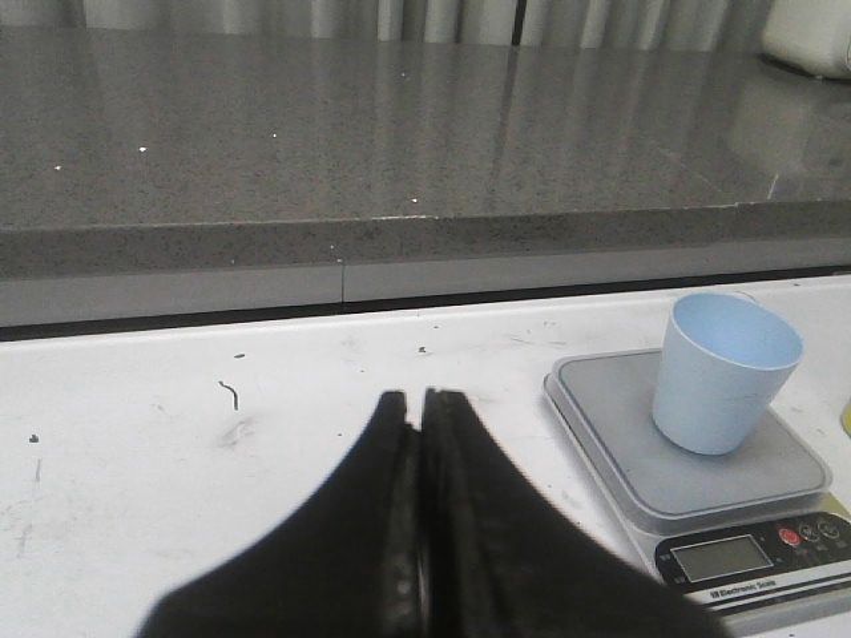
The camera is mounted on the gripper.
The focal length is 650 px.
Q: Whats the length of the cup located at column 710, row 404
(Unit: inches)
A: Probably 4.0in.
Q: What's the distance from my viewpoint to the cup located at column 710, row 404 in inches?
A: Depth: 15.2in.
